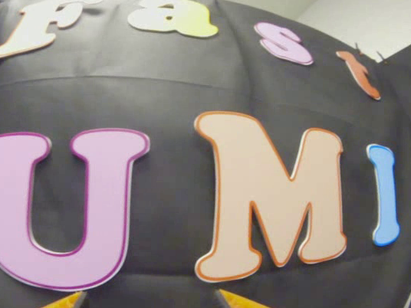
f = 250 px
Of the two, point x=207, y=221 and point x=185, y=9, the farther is point x=185, y=9.
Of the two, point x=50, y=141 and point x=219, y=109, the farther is point x=219, y=109.
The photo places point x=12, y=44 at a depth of 42 centimetres.
